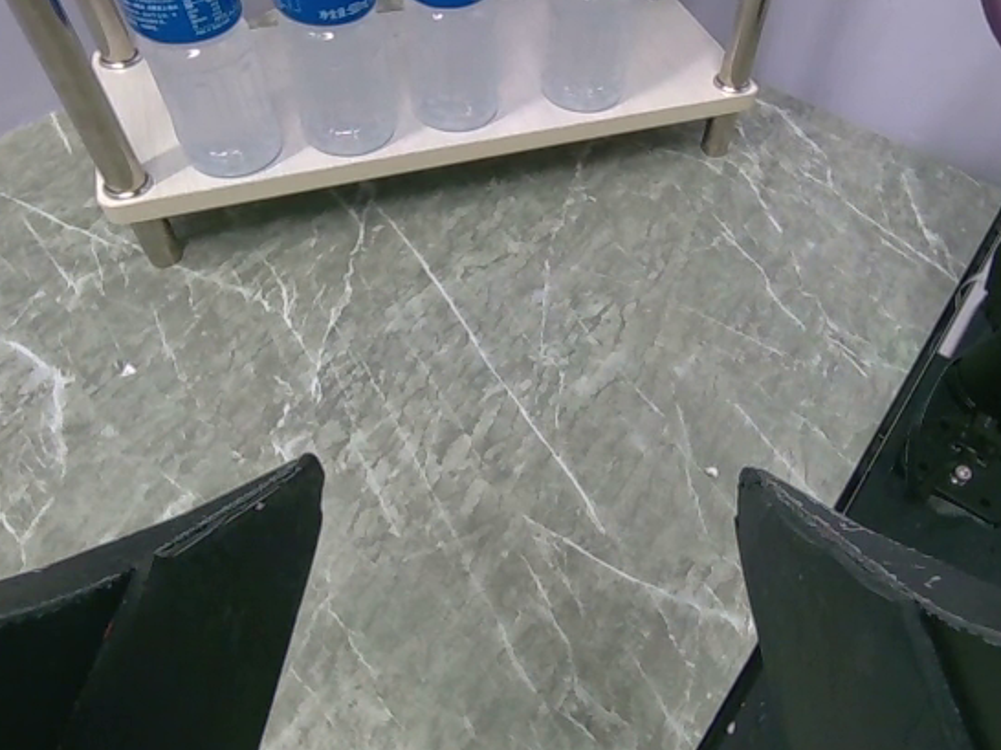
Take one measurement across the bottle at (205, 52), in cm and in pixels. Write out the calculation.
Actual size ≈ 6.2 cm
Edges: (150, 71), (249, 38)
Size in the image = √((249 - 150)² + (71 - 38)²) = 104 px
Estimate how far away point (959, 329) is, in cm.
53.6
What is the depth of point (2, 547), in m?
0.39
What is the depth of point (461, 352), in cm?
49.2
